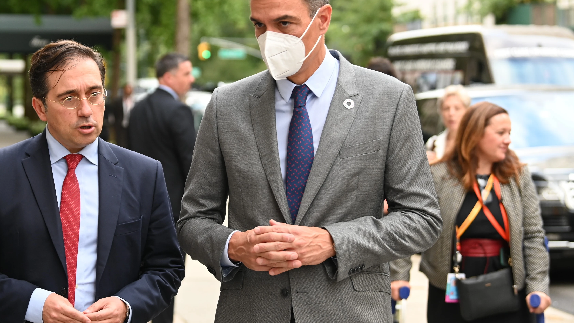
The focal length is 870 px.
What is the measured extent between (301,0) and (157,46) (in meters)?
31.1

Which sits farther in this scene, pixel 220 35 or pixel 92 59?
pixel 220 35

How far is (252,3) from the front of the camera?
2797 millimetres

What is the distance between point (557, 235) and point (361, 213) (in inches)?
261

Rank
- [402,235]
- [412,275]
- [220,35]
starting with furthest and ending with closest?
[220,35]
[412,275]
[402,235]

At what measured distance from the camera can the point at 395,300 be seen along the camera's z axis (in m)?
5.07

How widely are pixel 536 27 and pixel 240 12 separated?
10.7 metres

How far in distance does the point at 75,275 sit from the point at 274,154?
2.46 ft

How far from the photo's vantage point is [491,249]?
14.8 ft

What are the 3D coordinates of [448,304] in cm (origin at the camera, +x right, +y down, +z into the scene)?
(82, 73, 450)

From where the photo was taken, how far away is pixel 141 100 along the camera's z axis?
6.89 meters

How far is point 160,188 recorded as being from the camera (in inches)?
119

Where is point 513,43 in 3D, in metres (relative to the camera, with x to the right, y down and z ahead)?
(3.71, -1.93, 14.37)

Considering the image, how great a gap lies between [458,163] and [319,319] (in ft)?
7.06

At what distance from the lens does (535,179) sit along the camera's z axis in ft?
29.9

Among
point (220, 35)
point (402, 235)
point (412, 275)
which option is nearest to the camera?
point (402, 235)

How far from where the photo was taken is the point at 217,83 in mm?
61165

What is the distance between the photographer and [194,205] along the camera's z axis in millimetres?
2940

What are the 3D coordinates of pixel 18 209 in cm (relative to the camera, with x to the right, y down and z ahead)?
(-86, 15, 275)

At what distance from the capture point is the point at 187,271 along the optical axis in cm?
971

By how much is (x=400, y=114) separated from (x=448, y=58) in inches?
518

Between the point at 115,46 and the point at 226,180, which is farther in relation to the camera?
the point at 115,46
